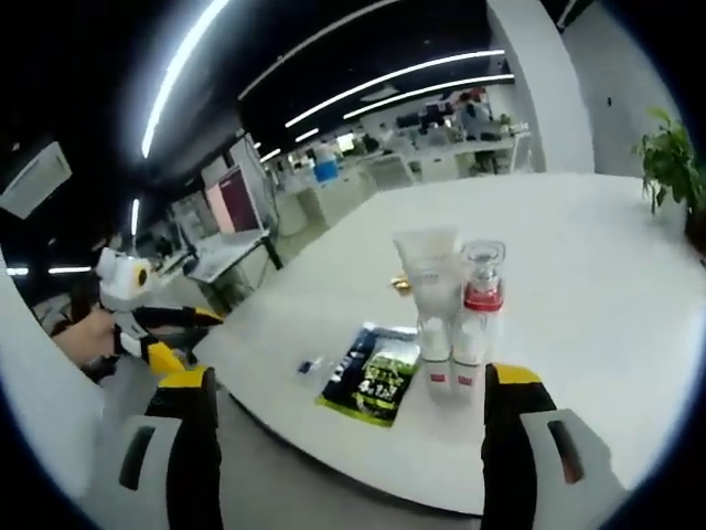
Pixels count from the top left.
the point at (334, 125) observed depth (m): 4.05
the point at (452, 166) z distance from camera (m): 2.04
the point at (221, 184) observed depth (m): 0.72
range to the point at (393, 139) (m): 3.94
closer to camera (the point at (412, 442) vs the point at (318, 269)): point at (412, 442)
the point at (418, 123) depth (from camera) (m): 3.65
